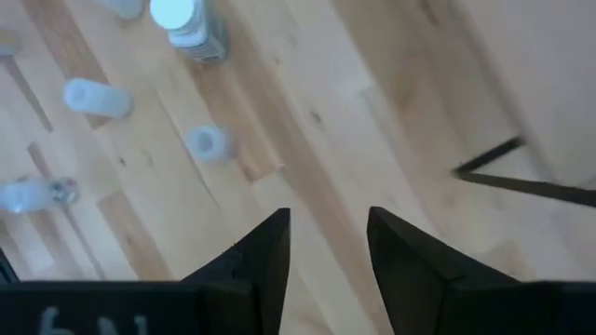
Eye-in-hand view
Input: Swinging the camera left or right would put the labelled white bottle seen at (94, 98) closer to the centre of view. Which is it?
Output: left
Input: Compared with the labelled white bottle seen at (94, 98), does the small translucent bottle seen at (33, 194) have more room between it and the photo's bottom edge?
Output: no
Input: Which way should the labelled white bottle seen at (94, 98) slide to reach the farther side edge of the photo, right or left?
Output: right
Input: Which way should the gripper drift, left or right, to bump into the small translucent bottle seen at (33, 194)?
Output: left
